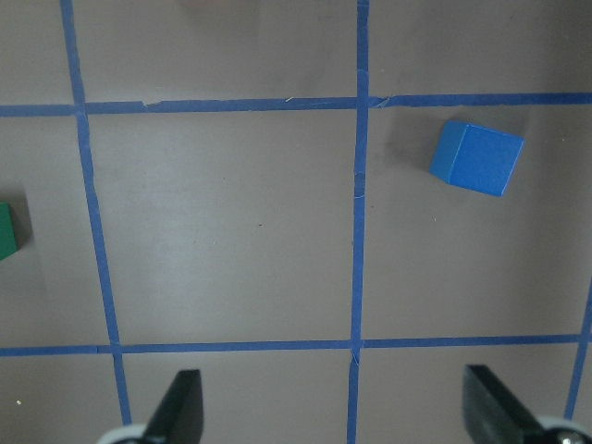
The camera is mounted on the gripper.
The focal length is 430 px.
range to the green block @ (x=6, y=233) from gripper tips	36.6 cm
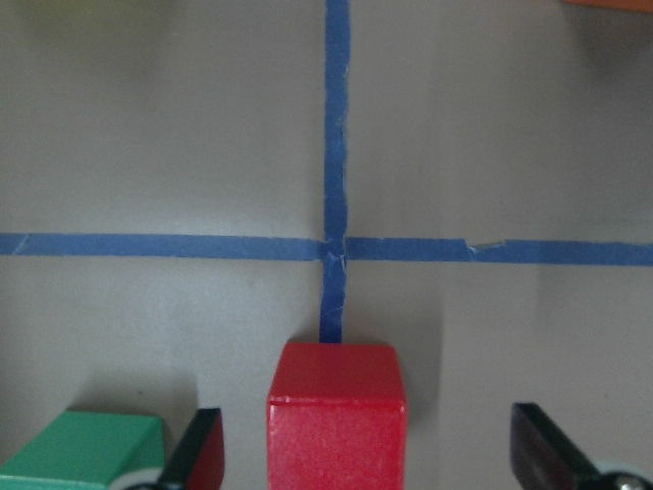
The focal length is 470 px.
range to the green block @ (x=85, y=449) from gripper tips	12.1 cm
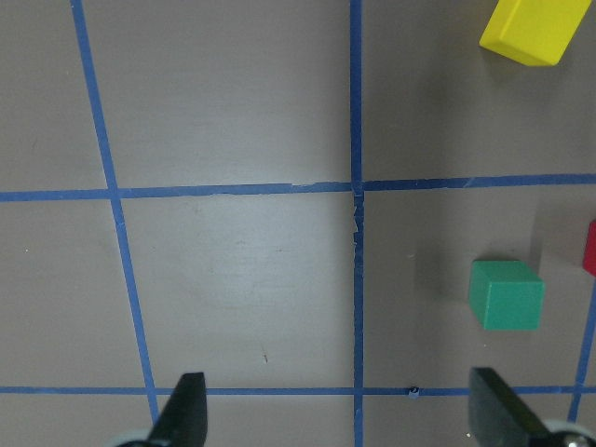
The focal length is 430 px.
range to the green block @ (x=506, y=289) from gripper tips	28.3 cm
